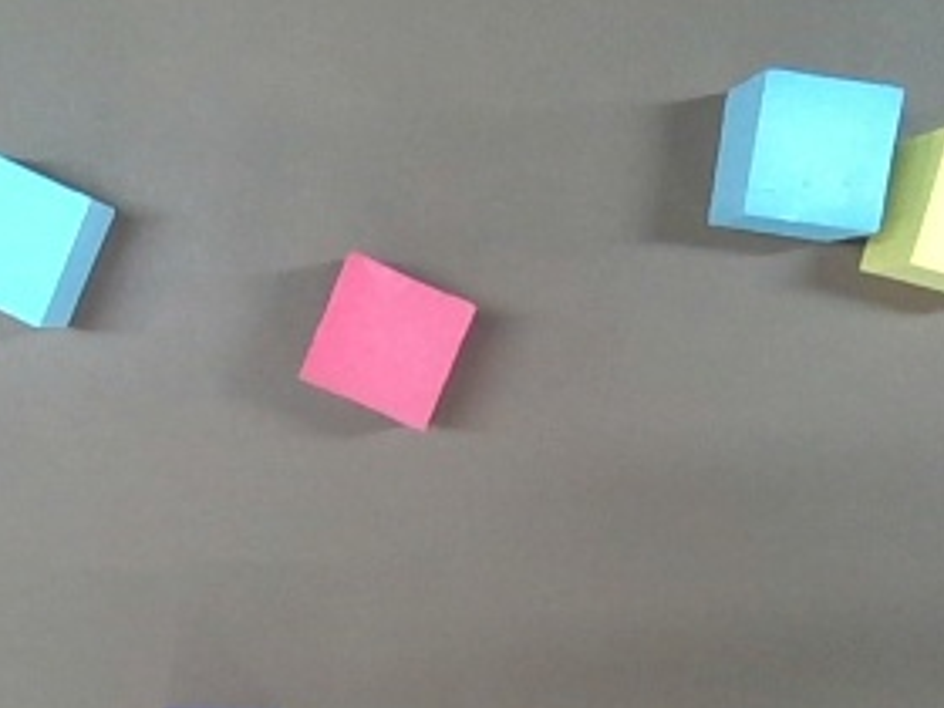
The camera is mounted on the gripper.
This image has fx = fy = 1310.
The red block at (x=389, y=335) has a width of 5.7cm.
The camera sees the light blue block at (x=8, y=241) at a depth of 55.0cm.
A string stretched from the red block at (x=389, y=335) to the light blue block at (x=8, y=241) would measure 16.5cm.
